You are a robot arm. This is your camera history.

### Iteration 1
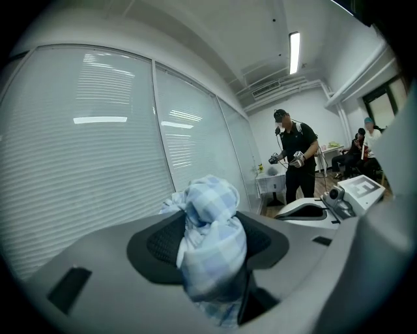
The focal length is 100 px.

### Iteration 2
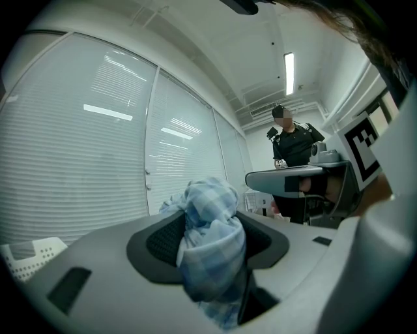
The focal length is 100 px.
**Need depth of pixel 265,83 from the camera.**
1.87 m

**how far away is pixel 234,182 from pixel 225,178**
0.30 m

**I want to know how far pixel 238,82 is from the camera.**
1.88 m

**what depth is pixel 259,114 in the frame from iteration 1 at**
2.67 m

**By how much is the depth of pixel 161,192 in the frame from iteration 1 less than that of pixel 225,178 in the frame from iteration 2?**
0.81 m

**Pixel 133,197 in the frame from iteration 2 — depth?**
0.43 m

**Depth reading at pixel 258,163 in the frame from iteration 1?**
2.37 m

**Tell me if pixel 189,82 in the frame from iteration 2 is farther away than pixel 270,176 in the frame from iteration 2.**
yes

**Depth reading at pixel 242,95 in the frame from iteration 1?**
2.49 m

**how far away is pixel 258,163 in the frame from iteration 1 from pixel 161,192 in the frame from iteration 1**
2.46 m

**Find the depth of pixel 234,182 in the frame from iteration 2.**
1.49 m

